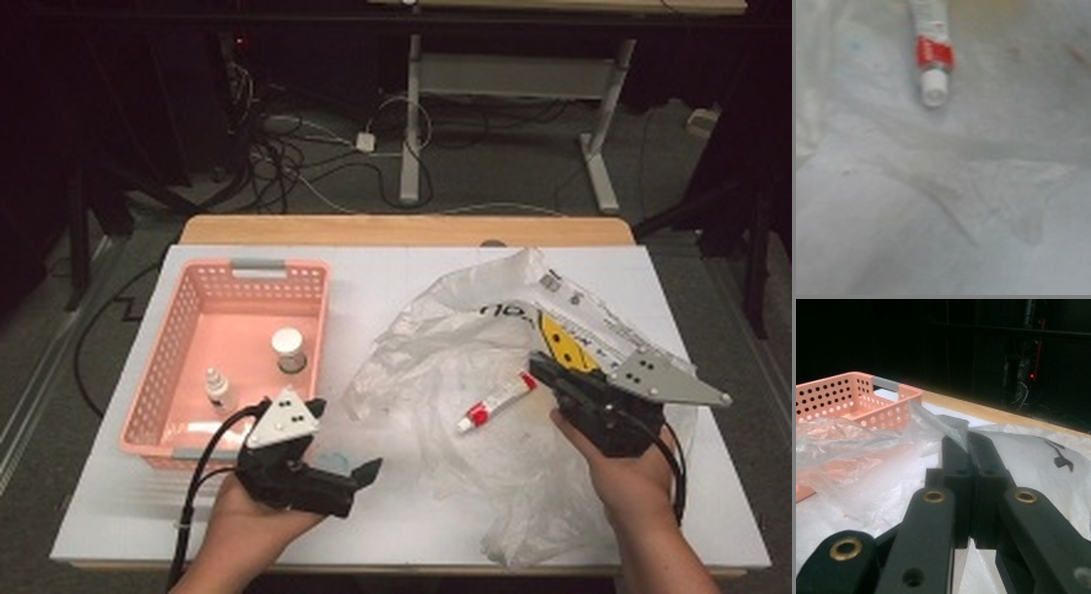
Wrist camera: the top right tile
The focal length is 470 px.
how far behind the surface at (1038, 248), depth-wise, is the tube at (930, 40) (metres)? Approx. 0.061m
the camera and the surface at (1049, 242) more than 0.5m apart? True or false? False
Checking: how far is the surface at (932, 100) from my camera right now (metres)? Approx. 0.265m
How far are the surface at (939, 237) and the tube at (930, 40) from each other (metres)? Approx. 0.128m
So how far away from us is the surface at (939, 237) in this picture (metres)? Approx. 0.216m
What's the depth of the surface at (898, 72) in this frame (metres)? Approx. 0.280m
